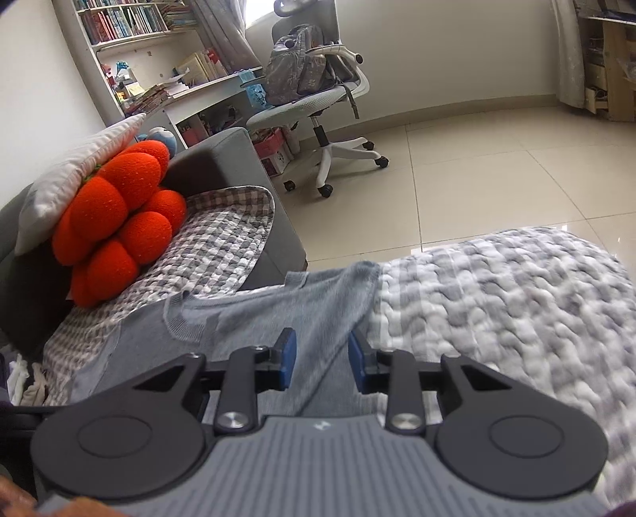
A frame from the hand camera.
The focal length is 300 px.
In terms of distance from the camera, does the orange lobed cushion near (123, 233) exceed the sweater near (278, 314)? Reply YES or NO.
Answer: YES.
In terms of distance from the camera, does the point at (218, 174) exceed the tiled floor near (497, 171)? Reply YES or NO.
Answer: NO.
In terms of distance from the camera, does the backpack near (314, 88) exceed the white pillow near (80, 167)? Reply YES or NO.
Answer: YES.
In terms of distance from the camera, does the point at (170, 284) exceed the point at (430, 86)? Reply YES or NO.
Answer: NO.
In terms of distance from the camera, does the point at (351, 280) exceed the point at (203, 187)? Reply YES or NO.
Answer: NO.
